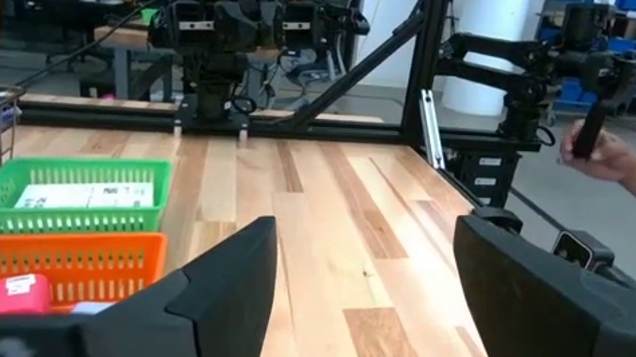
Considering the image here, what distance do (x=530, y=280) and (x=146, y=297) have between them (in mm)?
63

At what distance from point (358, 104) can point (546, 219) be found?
1534 millimetres

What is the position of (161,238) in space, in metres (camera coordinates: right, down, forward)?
(-0.118, 0.045, 0.333)

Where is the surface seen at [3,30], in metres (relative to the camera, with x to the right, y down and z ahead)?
(-2.880, -1.363, 3.970)

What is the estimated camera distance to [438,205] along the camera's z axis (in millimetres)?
585

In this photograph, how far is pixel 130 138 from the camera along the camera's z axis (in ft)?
2.252

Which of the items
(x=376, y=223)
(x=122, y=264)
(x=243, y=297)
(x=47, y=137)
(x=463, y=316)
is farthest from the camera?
(x=47, y=137)

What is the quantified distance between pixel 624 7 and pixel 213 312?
217.39 inches

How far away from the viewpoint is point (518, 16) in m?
3.597

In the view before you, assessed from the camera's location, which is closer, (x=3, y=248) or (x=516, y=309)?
(x=516, y=309)

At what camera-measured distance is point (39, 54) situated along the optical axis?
4.070m

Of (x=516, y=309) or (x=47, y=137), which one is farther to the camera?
(x=47, y=137)

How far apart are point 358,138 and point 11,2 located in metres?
4.426

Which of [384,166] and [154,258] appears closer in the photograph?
[154,258]

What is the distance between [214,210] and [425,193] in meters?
0.295

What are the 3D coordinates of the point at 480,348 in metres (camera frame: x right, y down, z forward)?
(0.129, 0.135, 0.345)

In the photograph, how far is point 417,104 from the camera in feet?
2.569

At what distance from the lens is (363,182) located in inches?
24.80

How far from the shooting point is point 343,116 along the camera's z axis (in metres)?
0.878

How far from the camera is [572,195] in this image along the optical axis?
3179 mm

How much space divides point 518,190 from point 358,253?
3.089 metres

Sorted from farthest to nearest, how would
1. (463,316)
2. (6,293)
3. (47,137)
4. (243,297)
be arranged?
(47,137), (463,316), (6,293), (243,297)

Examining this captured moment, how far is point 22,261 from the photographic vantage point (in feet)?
1.040
